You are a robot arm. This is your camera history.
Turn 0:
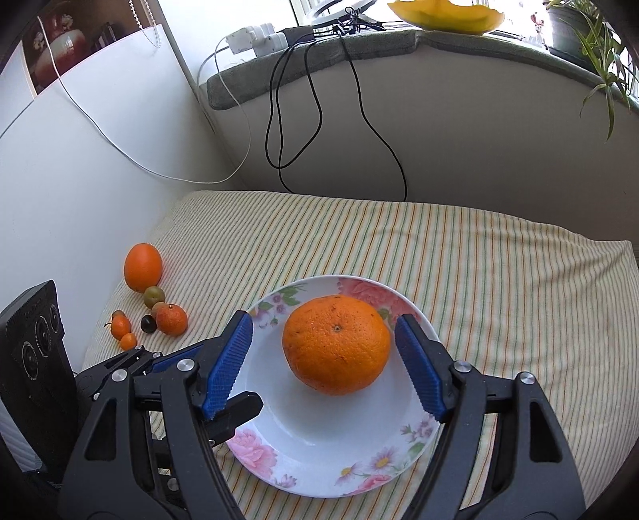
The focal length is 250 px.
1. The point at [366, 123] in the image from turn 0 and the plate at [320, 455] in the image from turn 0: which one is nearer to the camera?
plate at [320, 455] in the image from turn 0
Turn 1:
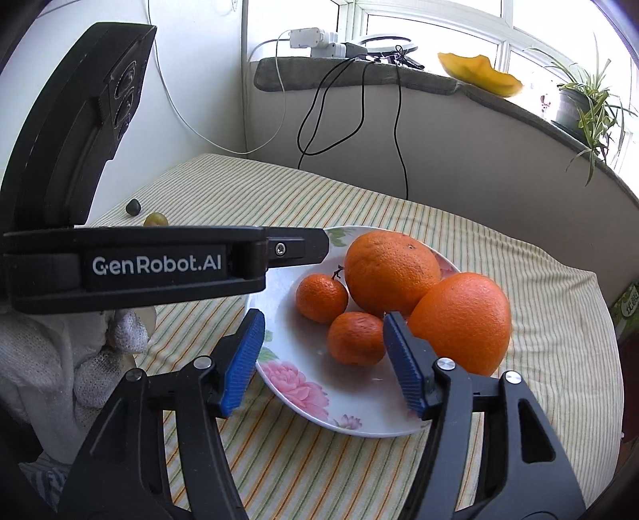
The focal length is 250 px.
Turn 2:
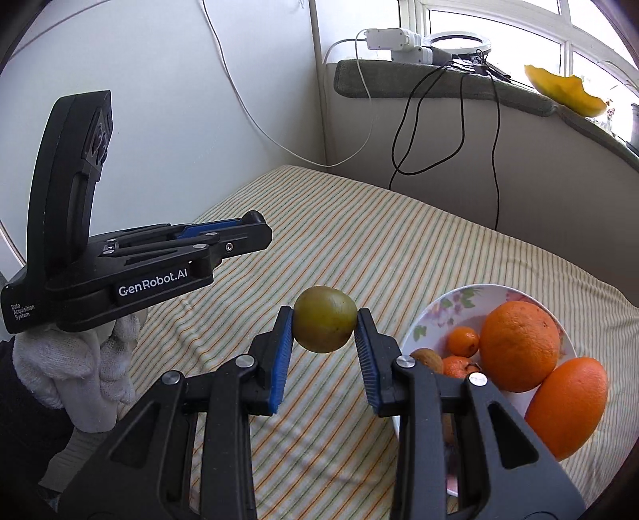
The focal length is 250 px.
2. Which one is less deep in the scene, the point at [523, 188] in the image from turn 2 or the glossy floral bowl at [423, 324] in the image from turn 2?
glossy floral bowl at [423, 324] in the image from turn 2
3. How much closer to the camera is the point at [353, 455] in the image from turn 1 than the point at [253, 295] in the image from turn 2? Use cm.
12.9
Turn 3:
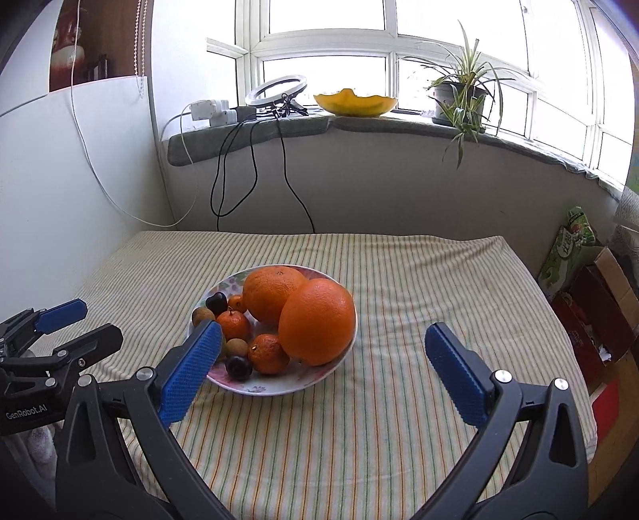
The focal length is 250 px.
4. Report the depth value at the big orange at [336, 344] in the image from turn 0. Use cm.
12.9
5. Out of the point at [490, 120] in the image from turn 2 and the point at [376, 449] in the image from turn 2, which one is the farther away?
point at [490, 120] in the image from turn 2
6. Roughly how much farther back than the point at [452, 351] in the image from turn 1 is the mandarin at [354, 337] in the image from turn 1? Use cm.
3.6
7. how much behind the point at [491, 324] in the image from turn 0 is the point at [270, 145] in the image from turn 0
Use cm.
27.5
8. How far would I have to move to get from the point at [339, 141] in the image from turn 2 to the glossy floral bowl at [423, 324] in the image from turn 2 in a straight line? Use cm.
46.0
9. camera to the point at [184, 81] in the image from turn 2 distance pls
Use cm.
23.9
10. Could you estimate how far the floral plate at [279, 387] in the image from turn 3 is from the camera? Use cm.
17.6
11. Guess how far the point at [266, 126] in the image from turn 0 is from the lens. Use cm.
41.3
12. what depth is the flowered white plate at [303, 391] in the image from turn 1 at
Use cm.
12.2
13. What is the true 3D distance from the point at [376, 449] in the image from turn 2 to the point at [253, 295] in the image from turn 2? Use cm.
18.2
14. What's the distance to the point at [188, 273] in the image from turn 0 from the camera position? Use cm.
29.7
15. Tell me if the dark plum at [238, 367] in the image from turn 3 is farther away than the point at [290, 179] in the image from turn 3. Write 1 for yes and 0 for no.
0
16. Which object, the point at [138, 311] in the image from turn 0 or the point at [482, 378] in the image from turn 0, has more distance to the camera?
point at [138, 311] in the image from turn 0
